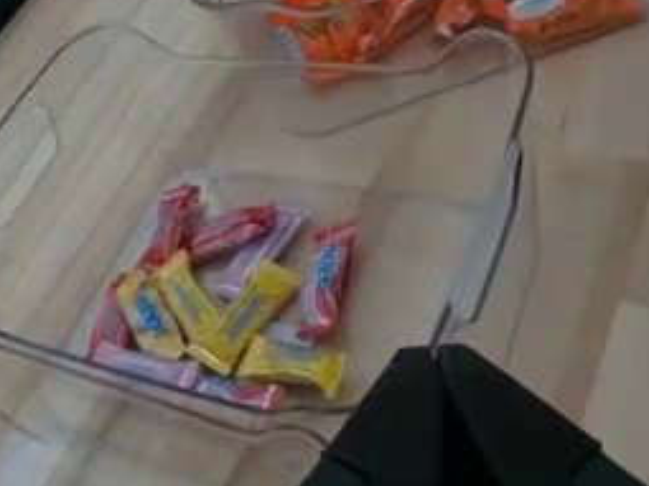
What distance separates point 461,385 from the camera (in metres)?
0.091

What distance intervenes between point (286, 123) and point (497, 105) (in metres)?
0.126

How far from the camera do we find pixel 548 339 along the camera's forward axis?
0.355 meters

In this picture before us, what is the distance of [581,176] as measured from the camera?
398 millimetres

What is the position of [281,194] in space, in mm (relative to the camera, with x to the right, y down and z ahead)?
(-24, -27, 461)

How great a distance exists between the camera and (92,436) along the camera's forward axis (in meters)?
0.410

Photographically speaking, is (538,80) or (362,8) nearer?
(538,80)

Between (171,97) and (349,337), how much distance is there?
0.238 m

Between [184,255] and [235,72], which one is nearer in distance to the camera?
[184,255]

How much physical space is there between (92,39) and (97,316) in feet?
0.847

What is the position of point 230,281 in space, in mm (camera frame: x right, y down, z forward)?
(-48, 20, 424)

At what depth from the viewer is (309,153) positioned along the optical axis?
472 mm

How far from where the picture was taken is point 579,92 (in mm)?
430

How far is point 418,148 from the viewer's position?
1.462ft

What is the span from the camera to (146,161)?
0.517 meters

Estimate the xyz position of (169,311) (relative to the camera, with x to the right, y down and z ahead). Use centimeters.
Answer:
(-7.9, 3.5, 42.1)

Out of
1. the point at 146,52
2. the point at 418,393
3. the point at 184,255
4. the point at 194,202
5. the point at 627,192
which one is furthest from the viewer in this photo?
the point at 146,52

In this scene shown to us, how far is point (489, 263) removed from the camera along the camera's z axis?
388 mm

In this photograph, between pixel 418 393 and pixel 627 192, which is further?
pixel 627 192

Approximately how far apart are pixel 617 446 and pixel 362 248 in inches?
6.23

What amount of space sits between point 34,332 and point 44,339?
0.42 inches

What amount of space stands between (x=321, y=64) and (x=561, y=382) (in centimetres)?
25.9

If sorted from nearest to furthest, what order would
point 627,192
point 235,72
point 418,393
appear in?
1. point 418,393
2. point 627,192
3. point 235,72
